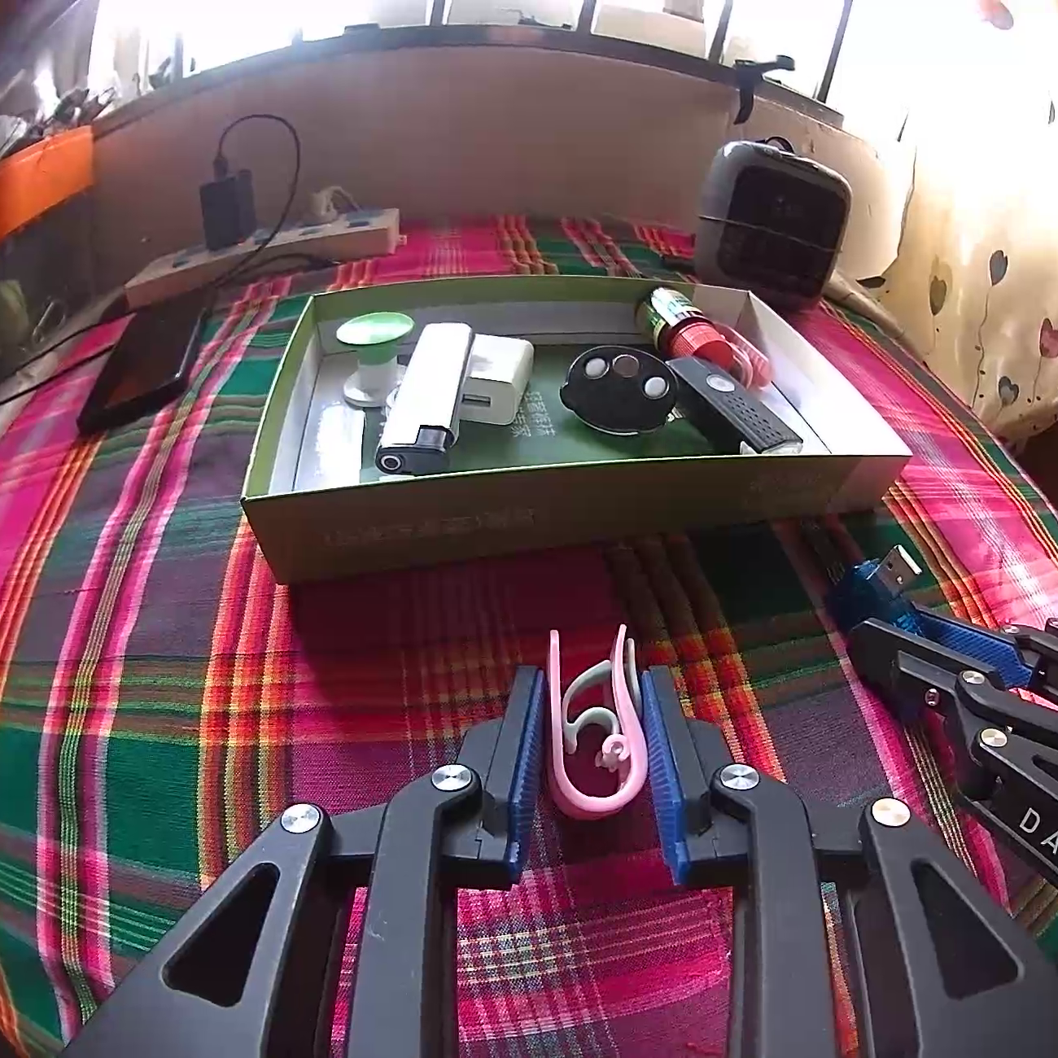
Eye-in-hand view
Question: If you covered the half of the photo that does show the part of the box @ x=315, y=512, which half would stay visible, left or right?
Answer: right

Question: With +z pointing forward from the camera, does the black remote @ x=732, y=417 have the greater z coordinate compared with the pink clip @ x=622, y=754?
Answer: yes

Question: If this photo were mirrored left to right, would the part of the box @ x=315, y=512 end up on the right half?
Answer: yes

